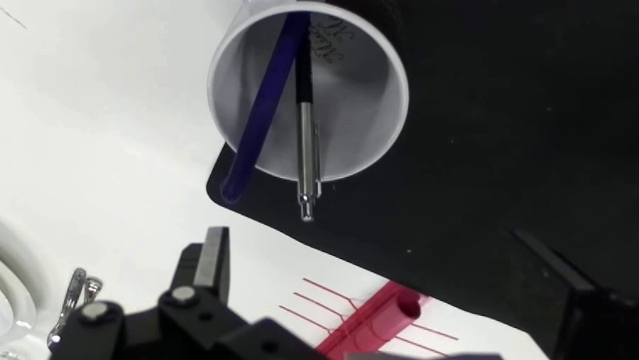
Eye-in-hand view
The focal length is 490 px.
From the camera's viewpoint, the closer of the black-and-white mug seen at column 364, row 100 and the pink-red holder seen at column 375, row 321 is the black-and-white mug.
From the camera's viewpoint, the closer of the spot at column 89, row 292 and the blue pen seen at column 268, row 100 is the blue pen seen at column 268, row 100.
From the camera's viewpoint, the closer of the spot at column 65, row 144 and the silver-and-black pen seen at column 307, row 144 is the silver-and-black pen seen at column 307, row 144.
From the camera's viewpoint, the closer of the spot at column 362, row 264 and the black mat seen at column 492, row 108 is the black mat seen at column 492, row 108.
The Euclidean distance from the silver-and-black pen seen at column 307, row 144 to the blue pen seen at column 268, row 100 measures 2.8 centimetres.
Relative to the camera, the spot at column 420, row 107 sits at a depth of 32.5 centimetres.
